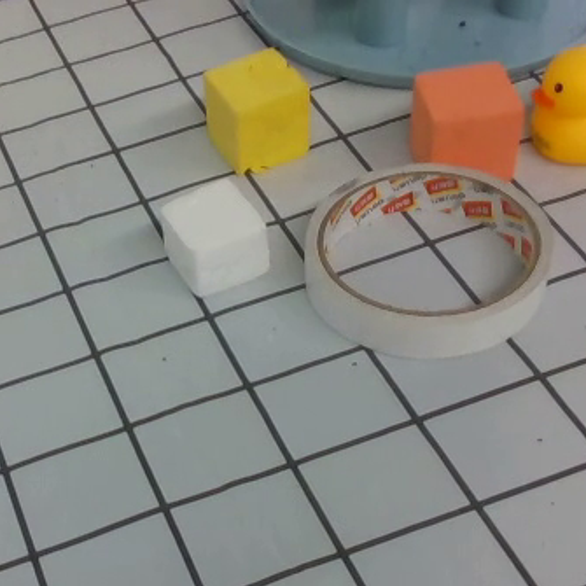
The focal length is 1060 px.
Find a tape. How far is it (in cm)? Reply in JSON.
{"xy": [424, 258], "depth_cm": 42.9}
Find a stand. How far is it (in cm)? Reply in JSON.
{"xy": [399, 65], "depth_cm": 50.9}
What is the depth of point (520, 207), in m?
0.419
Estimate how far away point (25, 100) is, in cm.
53.2
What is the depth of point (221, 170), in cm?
48.1
